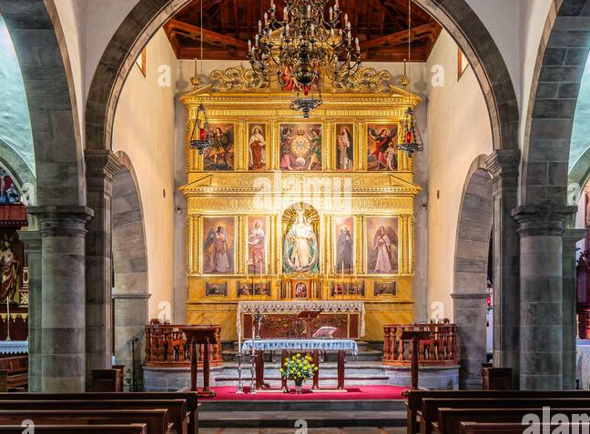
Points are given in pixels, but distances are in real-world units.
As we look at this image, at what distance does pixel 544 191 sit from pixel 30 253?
267 inches

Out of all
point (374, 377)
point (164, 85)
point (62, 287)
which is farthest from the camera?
point (164, 85)

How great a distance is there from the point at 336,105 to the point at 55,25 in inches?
452

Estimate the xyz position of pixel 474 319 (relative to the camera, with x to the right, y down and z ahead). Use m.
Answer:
(3.32, 1.90, 17.19)

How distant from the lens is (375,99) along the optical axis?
2081cm

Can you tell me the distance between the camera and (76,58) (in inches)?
430

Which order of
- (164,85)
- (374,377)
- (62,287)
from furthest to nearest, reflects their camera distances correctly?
1. (164,85)
2. (374,377)
3. (62,287)

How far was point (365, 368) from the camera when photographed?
17354mm

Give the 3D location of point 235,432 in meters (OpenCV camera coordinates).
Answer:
(-0.76, 2.75, 11.87)

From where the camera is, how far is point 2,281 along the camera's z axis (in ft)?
59.9

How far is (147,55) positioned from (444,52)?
607 cm

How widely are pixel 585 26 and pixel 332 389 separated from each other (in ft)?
23.4

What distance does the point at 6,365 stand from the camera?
13958mm

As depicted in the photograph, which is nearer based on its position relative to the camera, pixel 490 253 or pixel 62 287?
pixel 62 287

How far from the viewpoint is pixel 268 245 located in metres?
20.6

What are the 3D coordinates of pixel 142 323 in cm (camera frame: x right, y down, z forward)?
(-283, 198, 1736)

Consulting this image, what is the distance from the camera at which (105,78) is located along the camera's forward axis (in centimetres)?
1132

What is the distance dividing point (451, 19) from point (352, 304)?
8.94 meters

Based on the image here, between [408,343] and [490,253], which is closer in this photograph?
[408,343]

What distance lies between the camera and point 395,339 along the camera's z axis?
53.8ft

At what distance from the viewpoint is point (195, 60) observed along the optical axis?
21.3m

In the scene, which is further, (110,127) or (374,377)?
(374,377)

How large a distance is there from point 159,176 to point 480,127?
23.1 ft
